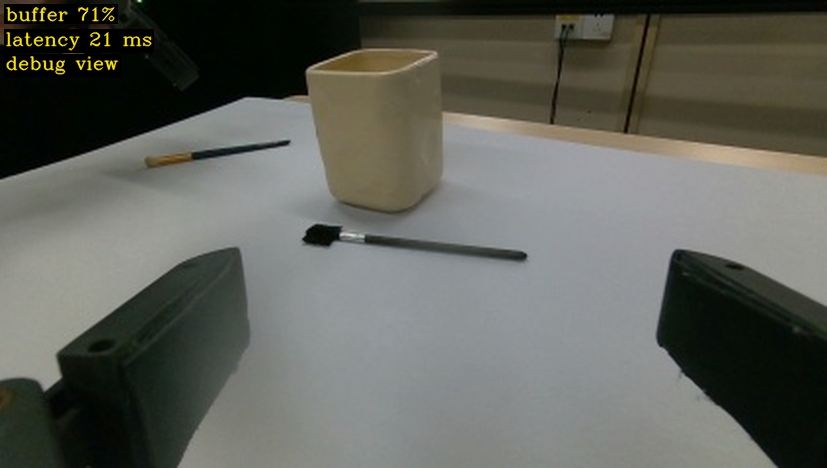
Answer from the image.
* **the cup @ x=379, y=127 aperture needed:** 97 mm.
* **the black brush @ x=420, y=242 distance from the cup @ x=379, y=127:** 85 mm.
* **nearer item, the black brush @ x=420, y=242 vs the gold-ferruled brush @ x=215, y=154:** The black brush.
